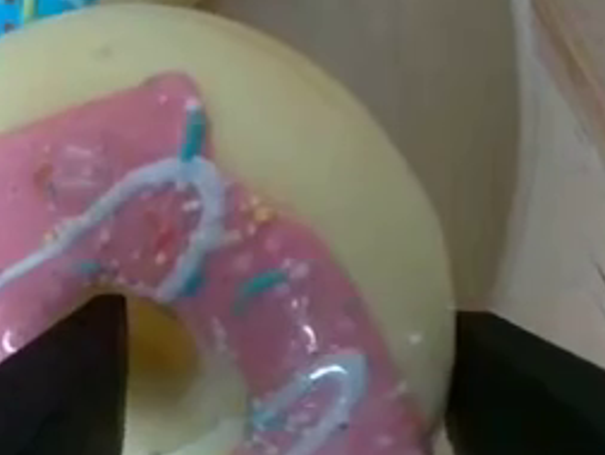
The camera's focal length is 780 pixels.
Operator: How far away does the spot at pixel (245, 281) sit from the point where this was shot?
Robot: 8.7 cm.
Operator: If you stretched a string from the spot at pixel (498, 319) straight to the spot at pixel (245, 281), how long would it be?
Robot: 3.6 cm.
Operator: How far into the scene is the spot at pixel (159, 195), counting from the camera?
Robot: 8.4 cm.
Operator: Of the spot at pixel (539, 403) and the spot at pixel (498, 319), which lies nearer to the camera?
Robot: The spot at pixel (539, 403).
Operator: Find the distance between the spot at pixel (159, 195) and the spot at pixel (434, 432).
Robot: 4.5 cm.
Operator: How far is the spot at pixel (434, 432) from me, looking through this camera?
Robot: 9.8 cm.
